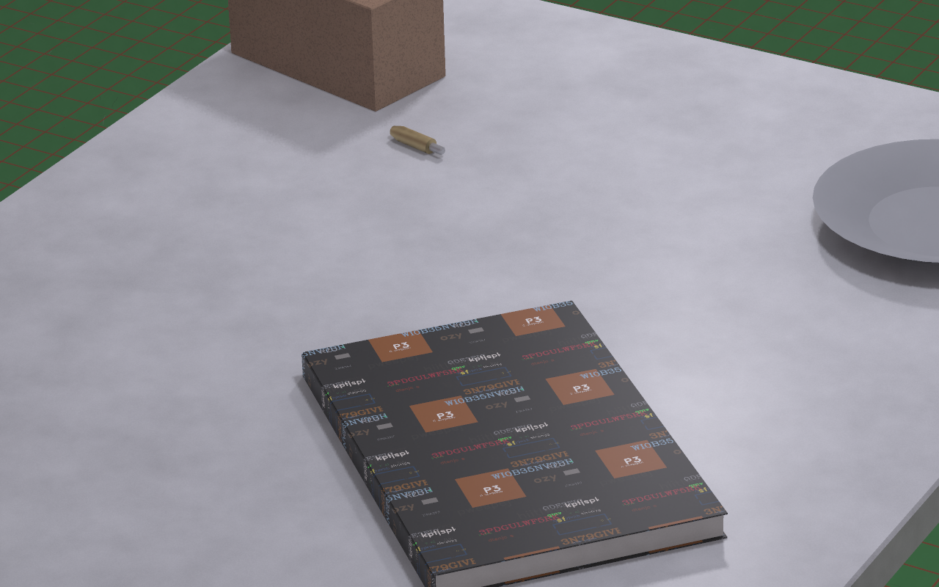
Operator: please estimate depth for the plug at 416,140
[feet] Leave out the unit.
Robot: 7.8
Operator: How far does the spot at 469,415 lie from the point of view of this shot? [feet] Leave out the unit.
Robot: 6.7
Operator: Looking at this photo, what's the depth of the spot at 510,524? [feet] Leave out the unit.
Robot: 6.4
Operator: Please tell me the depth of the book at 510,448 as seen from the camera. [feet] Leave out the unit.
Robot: 6.6
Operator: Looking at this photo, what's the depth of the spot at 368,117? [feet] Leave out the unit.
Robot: 7.9
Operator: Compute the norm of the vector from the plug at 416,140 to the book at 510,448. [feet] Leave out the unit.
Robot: 1.3
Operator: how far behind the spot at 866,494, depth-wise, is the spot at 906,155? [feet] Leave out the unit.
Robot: 1.0
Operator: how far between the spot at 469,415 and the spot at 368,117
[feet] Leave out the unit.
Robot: 1.3
